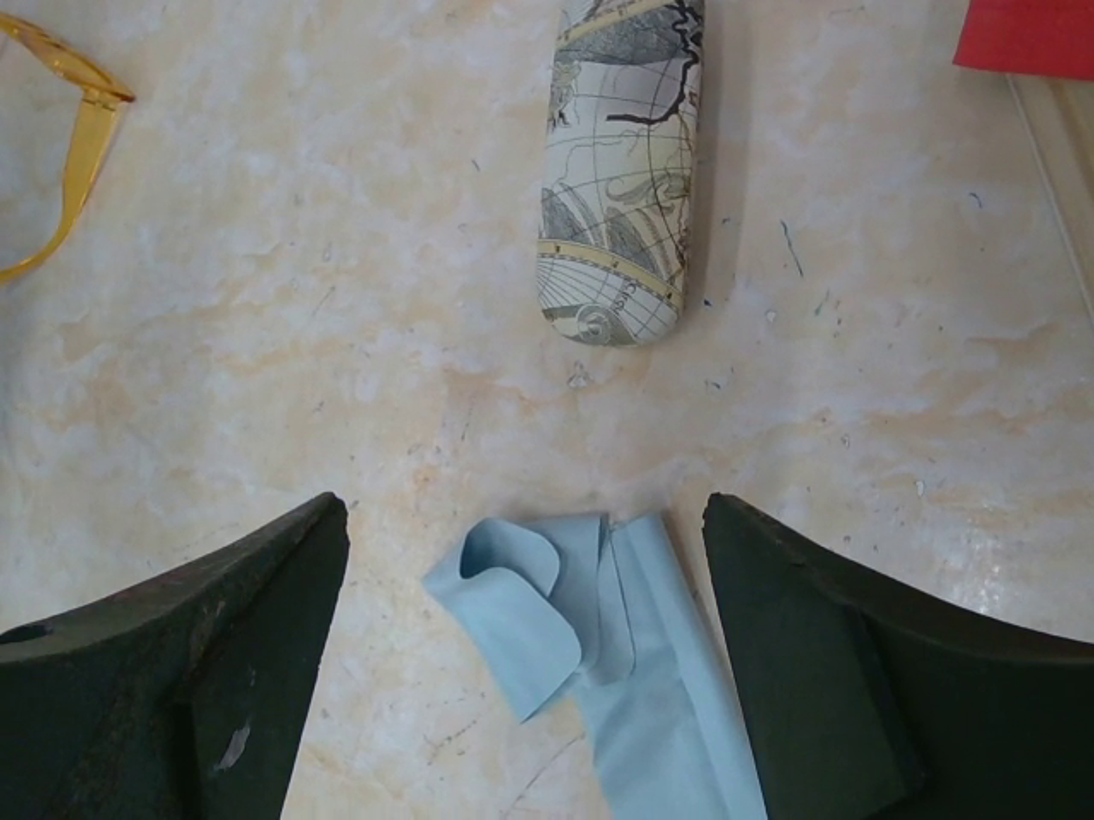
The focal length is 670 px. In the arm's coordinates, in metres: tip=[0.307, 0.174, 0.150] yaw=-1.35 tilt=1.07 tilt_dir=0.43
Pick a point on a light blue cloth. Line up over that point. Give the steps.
Light blue cloth: at (582, 658)
Spot straight below the gripper: (646, 513)
Offset right in the picture ≈ -0.027 m
Offset up in the picture ≈ -0.057 m
Picture right, in the arm's axes = (cos(yaw), sin(yaw)) = (cos(-1.35), sin(-1.35)) = (0.219, -0.976)
Picture up, in the arm's axes = (-sin(yaw), cos(yaw)) = (0.976, 0.219)
Move = offset right × picture right + offset up × picture up = -0.027 × (0.219, -0.976) + (-0.057) × (0.976, 0.219) = (-0.062, 0.014) m
Goal = tip + move = (0.307, 0.174) + (-0.062, 0.014) = (0.245, 0.188) m
Distance to move = √((-0.062)² + 0.014²) = 0.064 m
Already lined up (within 0.02 m)? 0.064 ≥ 0.02, so no
